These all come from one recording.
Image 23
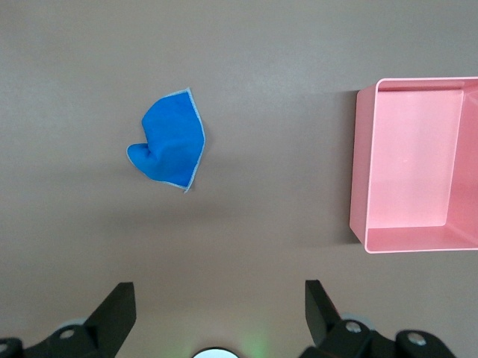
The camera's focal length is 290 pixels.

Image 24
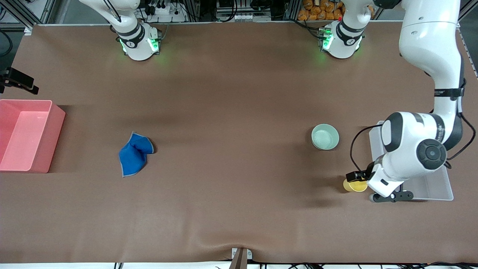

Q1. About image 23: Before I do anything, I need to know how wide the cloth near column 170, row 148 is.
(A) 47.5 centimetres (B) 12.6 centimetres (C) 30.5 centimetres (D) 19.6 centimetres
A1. (B) 12.6 centimetres

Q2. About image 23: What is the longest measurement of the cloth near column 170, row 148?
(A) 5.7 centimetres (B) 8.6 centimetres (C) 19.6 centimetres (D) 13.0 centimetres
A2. (C) 19.6 centimetres

